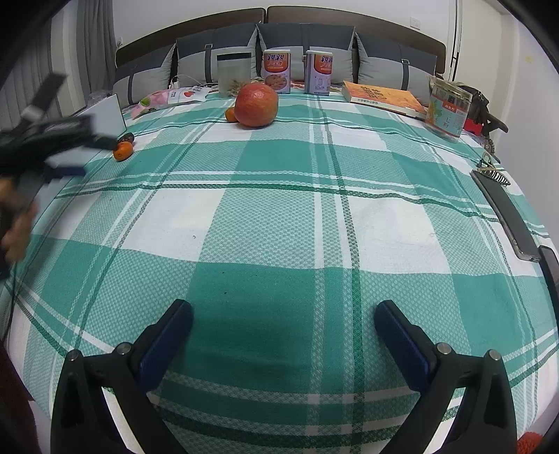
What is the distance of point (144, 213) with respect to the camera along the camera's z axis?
16.2 cm

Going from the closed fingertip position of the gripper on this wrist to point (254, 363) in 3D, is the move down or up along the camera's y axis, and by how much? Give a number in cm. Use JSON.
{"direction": "down", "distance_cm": 2.3}

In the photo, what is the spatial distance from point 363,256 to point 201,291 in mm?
103

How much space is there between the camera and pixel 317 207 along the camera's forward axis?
0.537ft

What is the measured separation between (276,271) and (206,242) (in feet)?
0.175

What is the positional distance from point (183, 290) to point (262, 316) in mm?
50

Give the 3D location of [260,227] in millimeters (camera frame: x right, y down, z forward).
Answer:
(-15, -9, 150)

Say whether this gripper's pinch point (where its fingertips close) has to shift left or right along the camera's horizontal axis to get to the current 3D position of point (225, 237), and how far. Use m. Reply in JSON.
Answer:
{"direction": "left", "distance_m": 0.040}

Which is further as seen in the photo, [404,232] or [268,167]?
[268,167]

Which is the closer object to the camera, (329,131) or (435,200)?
(435,200)

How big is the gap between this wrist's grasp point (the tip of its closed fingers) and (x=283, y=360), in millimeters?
42

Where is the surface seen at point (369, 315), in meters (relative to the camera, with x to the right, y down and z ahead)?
(0.049, 0.042, 0.107)

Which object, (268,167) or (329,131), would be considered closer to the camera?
(268,167)

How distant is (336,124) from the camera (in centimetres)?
28.9

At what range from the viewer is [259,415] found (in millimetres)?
75

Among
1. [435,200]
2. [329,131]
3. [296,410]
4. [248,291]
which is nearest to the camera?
[296,410]

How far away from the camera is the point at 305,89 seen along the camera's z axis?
1.434ft

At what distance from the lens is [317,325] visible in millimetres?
105

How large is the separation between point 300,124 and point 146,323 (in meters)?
0.303

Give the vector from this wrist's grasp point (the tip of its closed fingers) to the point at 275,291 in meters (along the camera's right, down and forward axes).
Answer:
(-0.005, -0.008, -0.011)

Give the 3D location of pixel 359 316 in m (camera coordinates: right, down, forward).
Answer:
(0.042, 0.042, 0.108)

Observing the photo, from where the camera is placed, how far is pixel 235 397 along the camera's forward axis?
0.262 feet

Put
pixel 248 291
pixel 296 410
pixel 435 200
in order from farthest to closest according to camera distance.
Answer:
pixel 435 200
pixel 248 291
pixel 296 410

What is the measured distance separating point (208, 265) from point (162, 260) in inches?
1.40

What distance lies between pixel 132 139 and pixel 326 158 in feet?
1.019

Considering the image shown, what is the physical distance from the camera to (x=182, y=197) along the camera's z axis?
174 mm

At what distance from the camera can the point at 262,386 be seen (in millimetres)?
85
